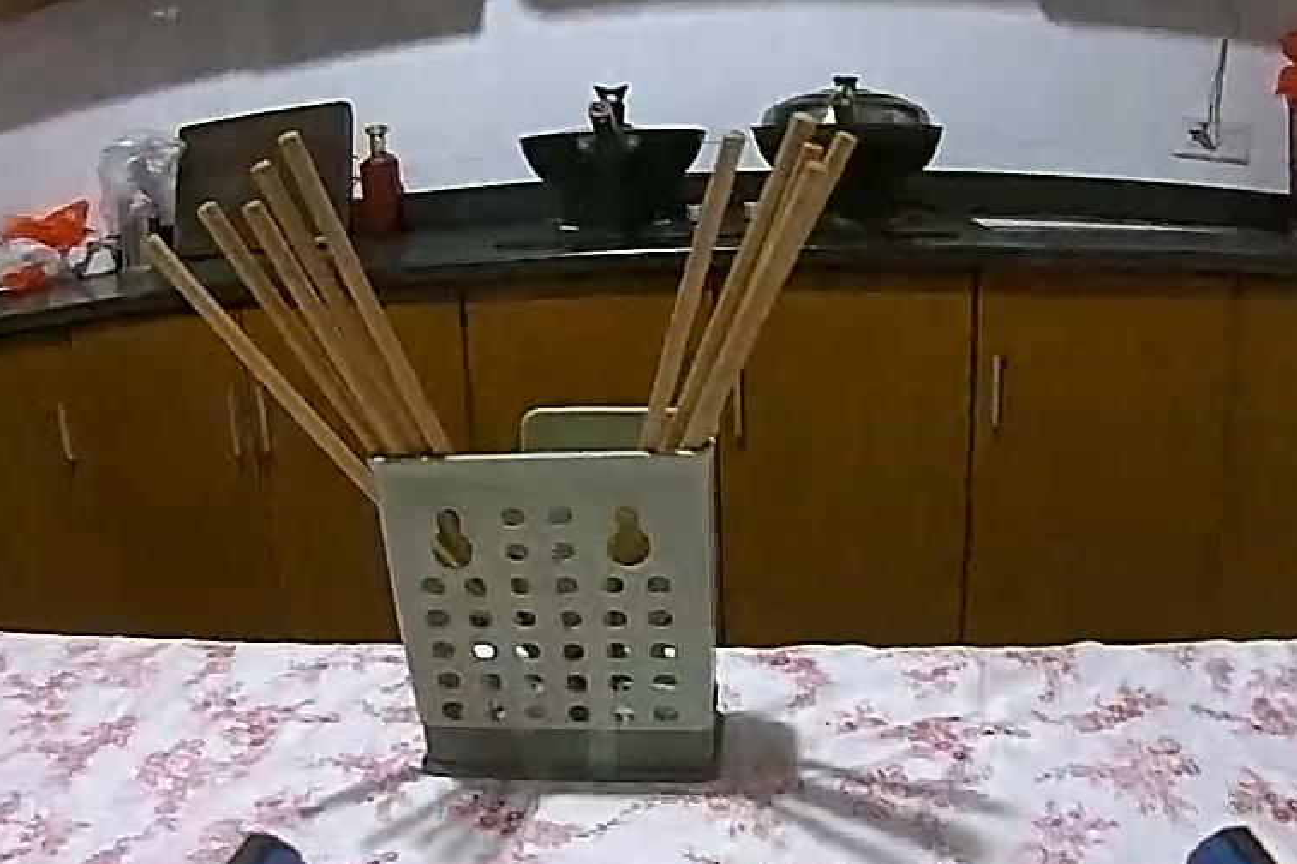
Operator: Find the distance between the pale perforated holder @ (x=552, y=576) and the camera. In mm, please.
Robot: ~401 mm
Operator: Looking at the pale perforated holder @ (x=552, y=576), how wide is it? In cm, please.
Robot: ~13 cm
